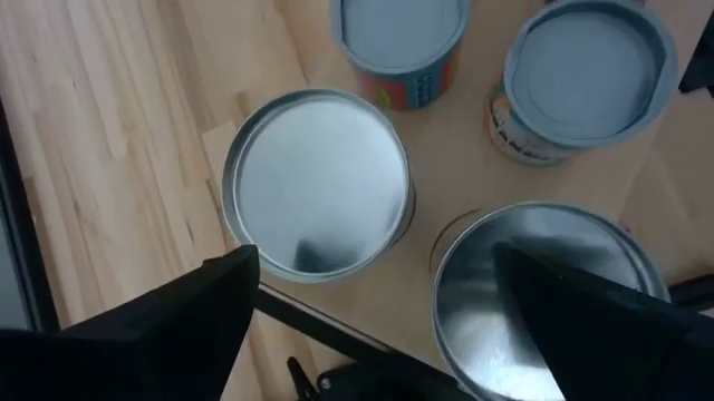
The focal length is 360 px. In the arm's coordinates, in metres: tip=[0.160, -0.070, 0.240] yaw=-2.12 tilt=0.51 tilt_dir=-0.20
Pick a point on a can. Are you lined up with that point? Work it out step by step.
Can: pixel (318, 198)
Spot straight below the gripper: (412, 258)
Offset right in the picture: about -0.029 m
Offset up in the picture: about 0.024 m
Picture right, in the arm's axes = (cos(yaw), sin(yaw)) = (cos(-2.12), sin(-2.12)) = (-0.522, -0.853)
Picture up, in the arm's axes = (-sin(yaw), cos(yaw)) = (0.853, -0.522)
Move = offset right * picture right + offset up * picture up = -0.029 * (-0.522, -0.853) + 0.024 * (0.853, -0.522) = (0.036, 0.012) m
Goal = tip + move = (0.160, -0.070) + (0.036, 0.012) = (0.196, -0.058) m
Distance to move = sqrt(0.036^2 + 0.012^2) = 0.038 m
Lined up (within 0.02 m)? 0.038 >= 0.02, so no
